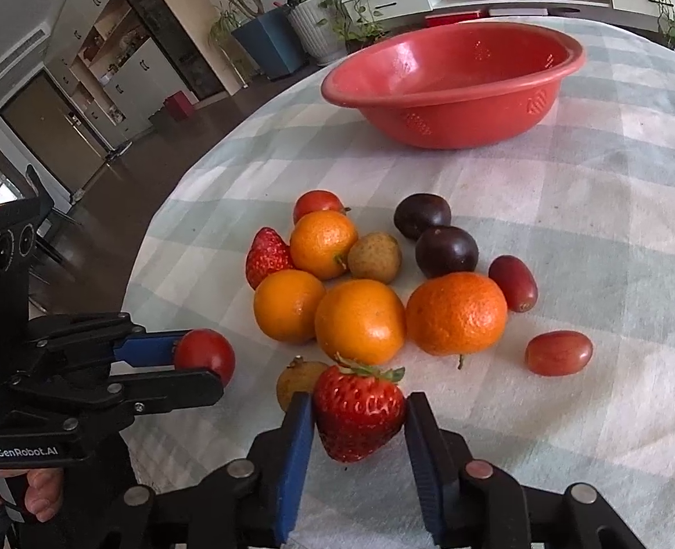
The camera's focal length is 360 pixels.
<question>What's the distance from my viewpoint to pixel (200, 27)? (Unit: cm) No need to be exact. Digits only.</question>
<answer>220</answer>
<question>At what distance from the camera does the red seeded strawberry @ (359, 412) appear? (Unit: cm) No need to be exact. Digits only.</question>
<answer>10</answer>
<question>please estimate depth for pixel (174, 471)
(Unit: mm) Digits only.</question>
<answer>158</answer>
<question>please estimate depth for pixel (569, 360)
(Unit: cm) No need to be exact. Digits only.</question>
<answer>11</answer>
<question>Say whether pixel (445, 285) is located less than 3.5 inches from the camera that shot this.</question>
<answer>No.</answer>
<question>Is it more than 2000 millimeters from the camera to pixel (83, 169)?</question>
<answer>Yes.</answer>
